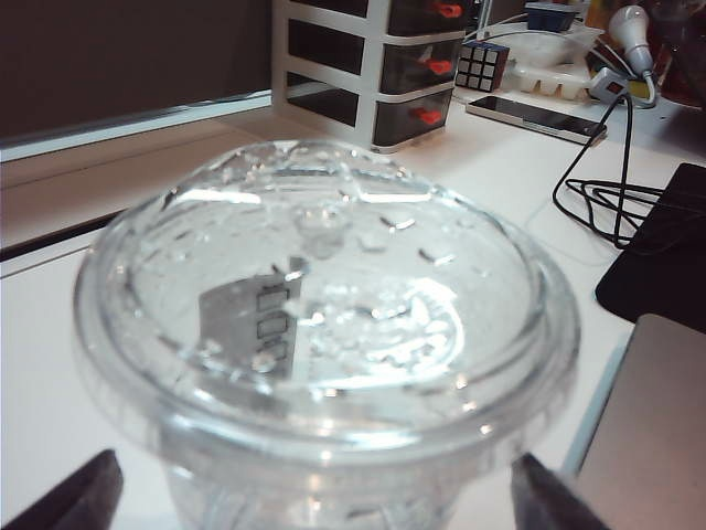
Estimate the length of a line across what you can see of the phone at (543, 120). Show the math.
Real span ~ 16.3 cm
Endpoints: (475, 101), (604, 137)
Apparent span = sqrt((604 - 475)**2 + (137 - 101)**2) = 134 px
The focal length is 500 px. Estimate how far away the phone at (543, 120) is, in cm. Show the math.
Distance = focal length * real span / apparent span = 500 * 16.3 / 134 = 60.8 cm
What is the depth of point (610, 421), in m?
0.207
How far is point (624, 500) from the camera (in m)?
0.176
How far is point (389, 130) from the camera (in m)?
0.490
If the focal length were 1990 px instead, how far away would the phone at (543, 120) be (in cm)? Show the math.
Distance = focal length * real span / apparent span = 1990 * 16.3 / 134 = 242.1 cm
